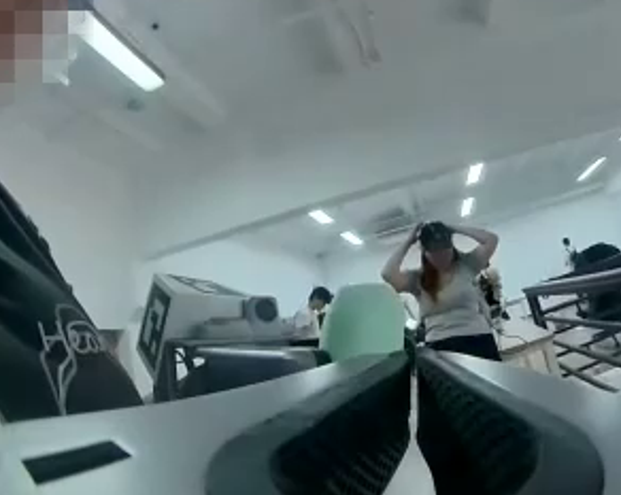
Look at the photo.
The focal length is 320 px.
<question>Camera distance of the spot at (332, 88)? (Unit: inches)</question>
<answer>117.4 in, roughly.</answer>
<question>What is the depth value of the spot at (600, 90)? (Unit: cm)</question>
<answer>Close to 199.1 cm.</answer>
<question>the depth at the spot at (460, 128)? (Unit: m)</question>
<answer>It's roughly 2.502 m from the lens.</answer>
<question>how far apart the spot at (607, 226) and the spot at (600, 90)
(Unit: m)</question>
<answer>About 2.986 m, straight-line.</answer>
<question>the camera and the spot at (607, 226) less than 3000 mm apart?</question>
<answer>nope</answer>
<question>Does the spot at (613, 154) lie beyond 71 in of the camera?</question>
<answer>yep</answer>
